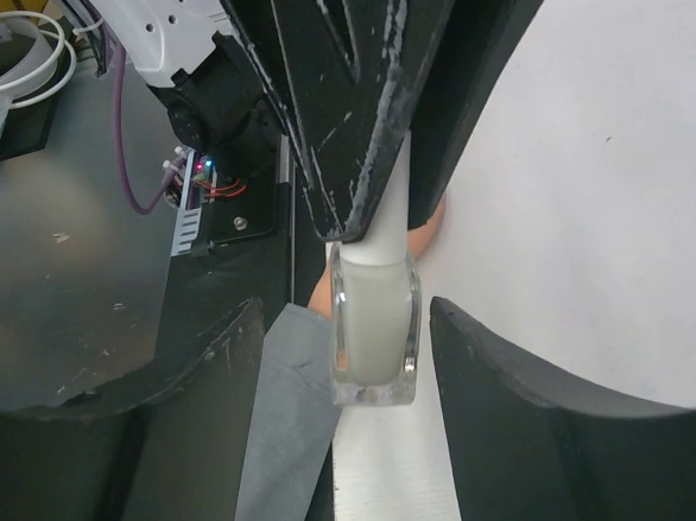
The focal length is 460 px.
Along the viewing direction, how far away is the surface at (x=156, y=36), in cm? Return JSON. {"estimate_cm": 34.0}
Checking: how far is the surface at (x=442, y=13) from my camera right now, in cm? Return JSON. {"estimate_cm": 7.4}
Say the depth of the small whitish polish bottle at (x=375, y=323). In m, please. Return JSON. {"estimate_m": 0.109}
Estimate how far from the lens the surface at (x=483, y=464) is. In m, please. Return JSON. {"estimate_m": 0.088}
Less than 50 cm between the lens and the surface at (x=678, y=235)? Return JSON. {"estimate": true}
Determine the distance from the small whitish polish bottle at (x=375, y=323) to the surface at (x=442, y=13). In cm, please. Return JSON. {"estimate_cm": 6.6}
